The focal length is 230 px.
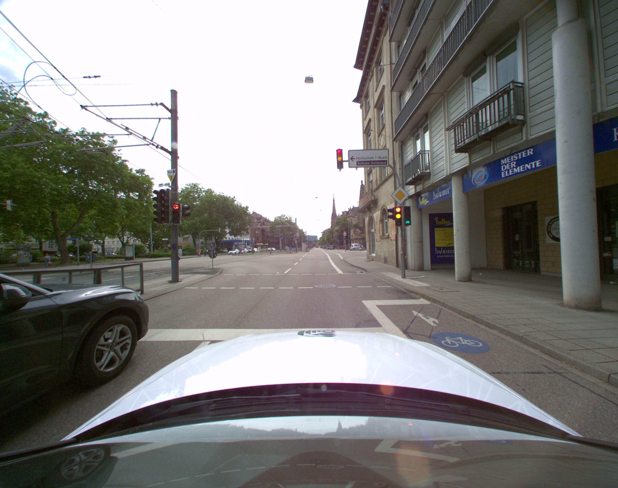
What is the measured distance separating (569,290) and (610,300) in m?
1.33

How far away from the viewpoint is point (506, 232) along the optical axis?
11.1 m

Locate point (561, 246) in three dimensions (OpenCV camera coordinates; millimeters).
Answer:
(5196, 87, 4845)

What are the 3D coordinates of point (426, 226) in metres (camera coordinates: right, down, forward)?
(5.99, -0.86, 12.22)

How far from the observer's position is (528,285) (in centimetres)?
715

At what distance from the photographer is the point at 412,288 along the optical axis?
7318 millimetres

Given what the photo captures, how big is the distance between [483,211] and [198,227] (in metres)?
67.5

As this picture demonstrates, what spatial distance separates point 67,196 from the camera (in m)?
26.7

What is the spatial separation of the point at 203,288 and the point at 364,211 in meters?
17.2

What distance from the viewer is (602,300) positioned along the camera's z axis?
16.8ft

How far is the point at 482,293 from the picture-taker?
616 cm

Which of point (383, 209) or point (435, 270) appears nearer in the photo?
point (435, 270)

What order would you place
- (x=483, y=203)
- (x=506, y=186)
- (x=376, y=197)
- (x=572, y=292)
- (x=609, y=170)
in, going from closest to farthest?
(x=572, y=292)
(x=609, y=170)
(x=506, y=186)
(x=483, y=203)
(x=376, y=197)

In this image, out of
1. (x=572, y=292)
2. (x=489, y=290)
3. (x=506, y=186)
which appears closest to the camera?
(x=572, y=292)

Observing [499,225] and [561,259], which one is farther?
[499,225]

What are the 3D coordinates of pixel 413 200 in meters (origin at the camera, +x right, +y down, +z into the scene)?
(5.28, -2.16, 12.15)

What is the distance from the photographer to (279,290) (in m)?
7.78

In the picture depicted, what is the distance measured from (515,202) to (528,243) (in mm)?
2000

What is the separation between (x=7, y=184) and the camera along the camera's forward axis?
21.9 m

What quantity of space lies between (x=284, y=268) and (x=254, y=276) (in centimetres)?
438

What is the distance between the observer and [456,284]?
7737 mm

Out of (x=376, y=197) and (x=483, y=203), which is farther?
(x=376, y=197)

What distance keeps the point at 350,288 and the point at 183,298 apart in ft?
16.8
